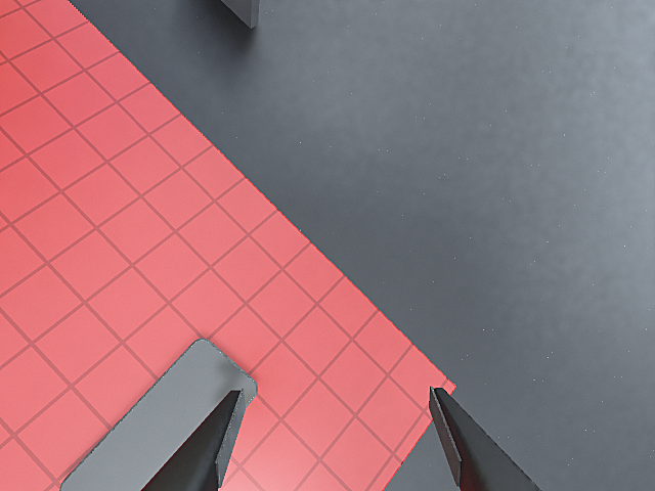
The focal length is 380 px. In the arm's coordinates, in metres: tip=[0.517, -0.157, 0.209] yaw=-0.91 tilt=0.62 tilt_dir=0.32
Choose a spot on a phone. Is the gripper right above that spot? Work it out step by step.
Phone: at (161, 420)
Spot straight below the gripper: (273, 376)
Gap right in the image: about -0.095 m
Gap up in the image: about -0.035 m
Image right, in the arm's axes = (cos(yaw), sin(yaw)) = (cos(-0.91), sin(-0.91)) = (0.614, -0.790)
Image up, in the arm's axes = (-sin(yaw), cos(yaw)) = (0.790, 0.614)
Move = gap right * image right + gap up * image up = -0.095 * (0.614, -0.790) + (-0.035) * (0.790, 0.614) = (-0.086, 0.054) m
Goal = tip + move = (0.517, -0.157) + (-0.086, 0.054) = (0.431, -0.103) m
Length of the move = sqrt((-0.086)^2 + 0.054^2) = 0.102 m
Lined up (within 0.02 m)? 0.102 >= 0.02, so no
